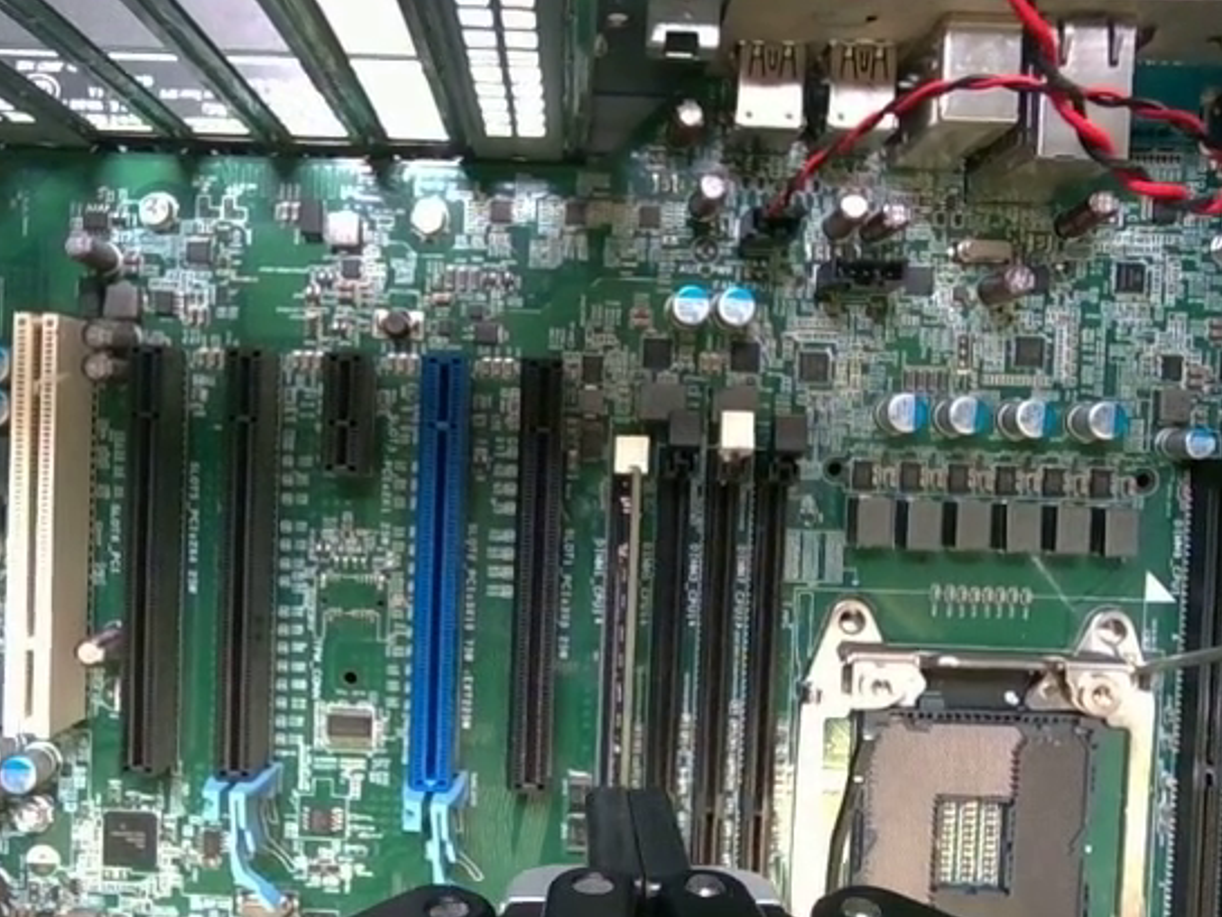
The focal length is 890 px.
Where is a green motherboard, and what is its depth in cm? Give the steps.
Location: (754, 485)
Edge pixels: (91, 574), (1183, 557)
Apparent span = √((1183 - 91)² + (574 - 557)²) = 1092 px
Actual span ≈ 23.7 cm
Depth = focal length · actual span / apparent span = 890 · 23.7 / 1092 = 19.3 cm
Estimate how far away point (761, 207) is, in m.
0.172
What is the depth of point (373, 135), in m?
0.180
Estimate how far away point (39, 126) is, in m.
0.178
